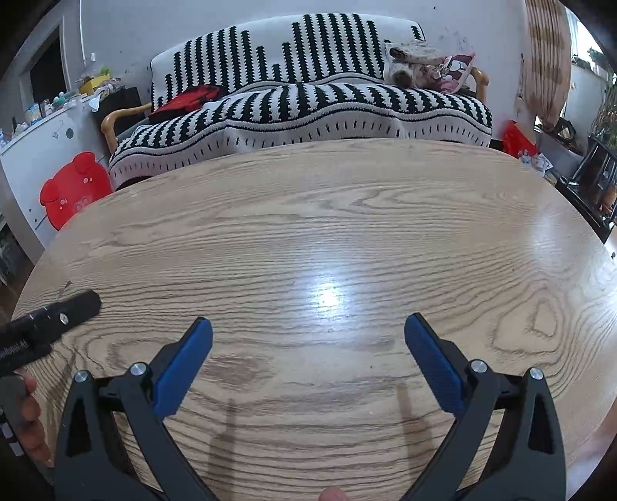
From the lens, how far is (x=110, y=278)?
213 millimetres

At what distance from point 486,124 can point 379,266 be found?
3.237 ft

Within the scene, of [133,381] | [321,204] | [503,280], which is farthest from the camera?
[321,204]

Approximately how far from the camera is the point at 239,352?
0.150 m

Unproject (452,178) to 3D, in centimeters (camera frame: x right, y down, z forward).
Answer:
(20.7, -10.8, 28.7)

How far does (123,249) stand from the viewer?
24.7 centimetres

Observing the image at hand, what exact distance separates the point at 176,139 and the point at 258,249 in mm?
753

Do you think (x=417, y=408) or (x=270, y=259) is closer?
(x=417, y=408)

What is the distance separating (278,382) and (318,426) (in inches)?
1.50

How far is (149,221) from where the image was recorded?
0.286m

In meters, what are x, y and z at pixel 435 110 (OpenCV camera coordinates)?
(0.454, -0.515, 0.657)

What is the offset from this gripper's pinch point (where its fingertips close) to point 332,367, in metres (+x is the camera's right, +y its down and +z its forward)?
(0.013, 0.036, 0.010)

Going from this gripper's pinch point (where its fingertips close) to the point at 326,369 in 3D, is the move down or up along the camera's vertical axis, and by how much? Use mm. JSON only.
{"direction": "down", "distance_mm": 38}

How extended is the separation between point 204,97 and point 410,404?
1.193m

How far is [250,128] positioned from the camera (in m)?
0.689

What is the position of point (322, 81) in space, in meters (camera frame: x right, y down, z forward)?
(0.064, -0.862, 0.964)

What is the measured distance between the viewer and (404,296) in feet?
0.555

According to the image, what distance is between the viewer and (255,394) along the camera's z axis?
0.422 ft

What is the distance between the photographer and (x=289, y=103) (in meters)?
0.675

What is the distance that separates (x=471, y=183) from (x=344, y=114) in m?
0.550

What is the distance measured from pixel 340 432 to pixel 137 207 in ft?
1.394

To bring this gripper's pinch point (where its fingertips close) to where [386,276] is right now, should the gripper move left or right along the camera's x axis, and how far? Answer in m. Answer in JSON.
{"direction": "right", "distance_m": 0.061}

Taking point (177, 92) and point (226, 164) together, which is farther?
point (177, 92)

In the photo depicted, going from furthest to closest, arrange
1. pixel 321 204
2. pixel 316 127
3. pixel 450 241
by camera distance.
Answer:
pixel 316 127 > pixel 321 204 > pixel 450 241

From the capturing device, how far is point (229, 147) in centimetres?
71.0

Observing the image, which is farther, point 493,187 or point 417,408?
point 493,187

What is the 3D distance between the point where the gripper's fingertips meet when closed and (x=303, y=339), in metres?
0.034
